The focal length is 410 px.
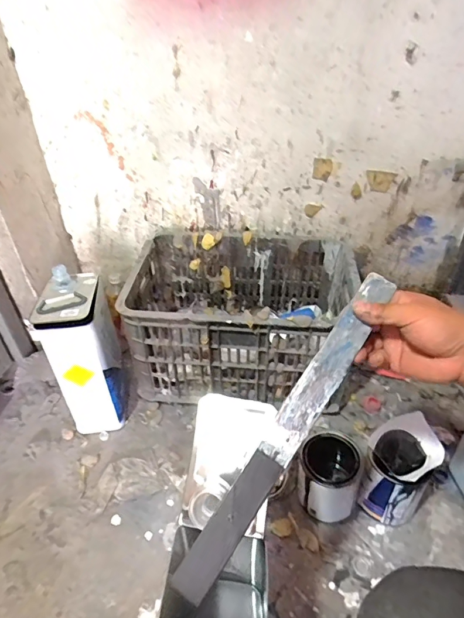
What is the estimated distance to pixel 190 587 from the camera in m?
0.345

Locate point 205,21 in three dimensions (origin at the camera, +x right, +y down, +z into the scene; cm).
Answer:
(-5.0, -55.7, 79.9)

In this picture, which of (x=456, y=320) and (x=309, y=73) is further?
(x=309, y=73)

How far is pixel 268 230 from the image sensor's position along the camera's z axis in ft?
3.577

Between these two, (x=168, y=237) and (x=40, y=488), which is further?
(x=168, y=237)

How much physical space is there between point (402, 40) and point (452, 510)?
902 mm

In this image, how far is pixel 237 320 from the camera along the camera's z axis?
0.764 metres

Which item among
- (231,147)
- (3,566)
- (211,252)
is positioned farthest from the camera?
(211,252)

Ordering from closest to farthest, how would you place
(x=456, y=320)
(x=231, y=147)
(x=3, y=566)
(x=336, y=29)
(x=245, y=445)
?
(x=456, y=320) < (x=245, y=445) < (x=3, y=566) < (x=336, y=29) < (x=231, y=147)

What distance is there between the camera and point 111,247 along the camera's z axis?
1.167 metres

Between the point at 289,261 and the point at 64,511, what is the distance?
74.2 centimetres

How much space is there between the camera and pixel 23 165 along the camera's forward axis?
3.043ft

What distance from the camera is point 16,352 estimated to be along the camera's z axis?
0.991 m

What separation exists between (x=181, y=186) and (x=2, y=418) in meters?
0.705

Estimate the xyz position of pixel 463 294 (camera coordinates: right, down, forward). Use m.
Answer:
(0.618, -0.038, 1.103)

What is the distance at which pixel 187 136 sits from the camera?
944 millimetres

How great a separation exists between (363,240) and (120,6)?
0.750m

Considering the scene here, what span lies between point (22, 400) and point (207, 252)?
58.5cm

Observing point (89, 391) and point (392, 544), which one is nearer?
point (392, 544)

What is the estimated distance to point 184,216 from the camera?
108.1 cm

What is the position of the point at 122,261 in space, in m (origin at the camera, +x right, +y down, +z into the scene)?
(-0.318, -0.137, 1.195)

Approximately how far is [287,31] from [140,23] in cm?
28.8

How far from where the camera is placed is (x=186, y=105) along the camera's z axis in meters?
0.901
